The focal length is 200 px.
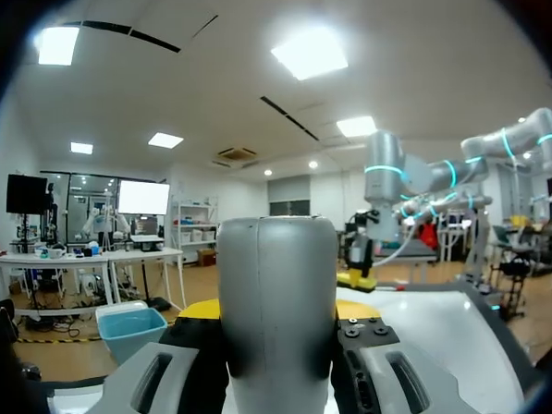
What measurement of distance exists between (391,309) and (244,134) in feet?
11.270

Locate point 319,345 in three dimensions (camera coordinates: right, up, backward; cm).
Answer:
(1.7, -5.6, -6.4)

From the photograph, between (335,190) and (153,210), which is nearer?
(153,210)

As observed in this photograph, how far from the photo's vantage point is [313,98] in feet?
7.474

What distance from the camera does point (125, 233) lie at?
2.347 metres

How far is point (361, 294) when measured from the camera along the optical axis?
574 mm

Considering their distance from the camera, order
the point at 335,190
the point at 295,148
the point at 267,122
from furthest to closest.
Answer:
the point at 335,190
the point at 295,148
the point at 267,122

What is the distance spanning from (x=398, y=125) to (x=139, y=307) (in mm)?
4188

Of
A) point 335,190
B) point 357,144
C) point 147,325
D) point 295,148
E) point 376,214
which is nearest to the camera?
point 376,214

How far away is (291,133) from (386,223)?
10.691ft

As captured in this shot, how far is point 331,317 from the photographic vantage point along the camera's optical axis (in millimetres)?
69

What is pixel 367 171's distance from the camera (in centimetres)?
44.5

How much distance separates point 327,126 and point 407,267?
305.4cm

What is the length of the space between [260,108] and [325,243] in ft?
9.376

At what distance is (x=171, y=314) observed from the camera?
1.739 metres

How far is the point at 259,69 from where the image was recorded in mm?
1730

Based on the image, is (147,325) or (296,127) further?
(296,127)

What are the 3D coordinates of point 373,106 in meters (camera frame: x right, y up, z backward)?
(1.370, 1.462, -2.297)

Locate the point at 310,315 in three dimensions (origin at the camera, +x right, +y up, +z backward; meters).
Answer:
(0.013, -0.041, -0.065)

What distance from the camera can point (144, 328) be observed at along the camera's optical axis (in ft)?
3.593

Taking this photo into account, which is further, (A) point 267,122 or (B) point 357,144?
(B) point 357,144

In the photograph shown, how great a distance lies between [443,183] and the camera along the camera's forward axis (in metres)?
0.435

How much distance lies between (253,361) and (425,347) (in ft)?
1.297
